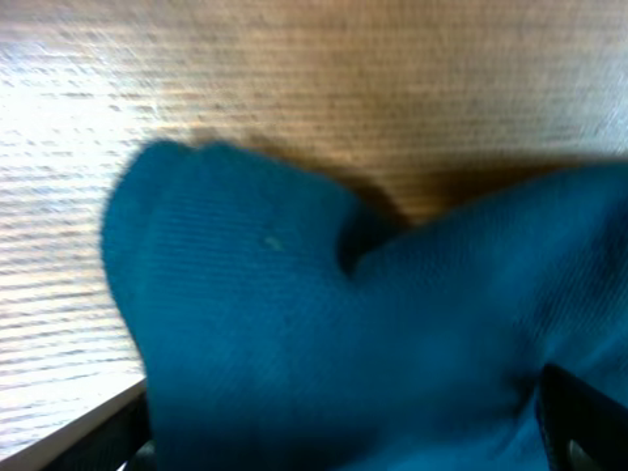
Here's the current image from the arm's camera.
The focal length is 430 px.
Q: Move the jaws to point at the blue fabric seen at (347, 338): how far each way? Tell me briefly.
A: That's 0.1 inches to the left and 0.6 inches up.
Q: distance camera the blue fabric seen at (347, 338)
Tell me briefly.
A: Estimated at 3.5 inches.
